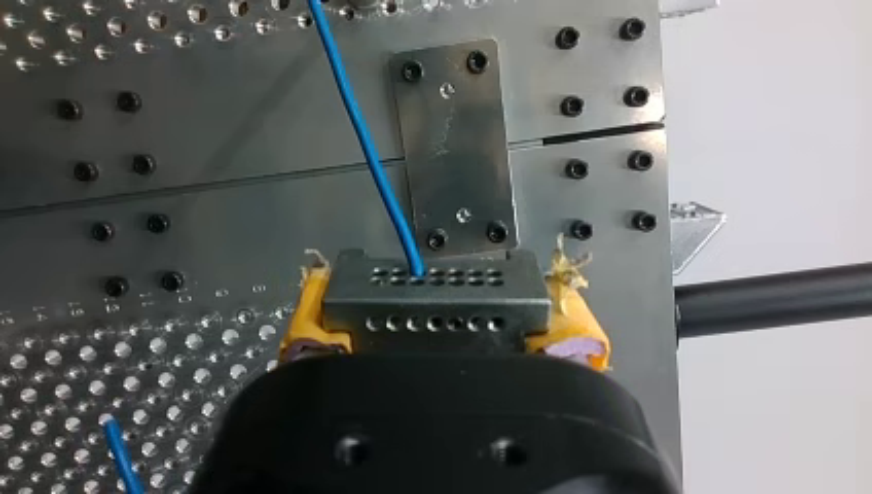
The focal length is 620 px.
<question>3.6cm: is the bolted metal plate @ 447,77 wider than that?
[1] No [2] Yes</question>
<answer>[2]</answer>
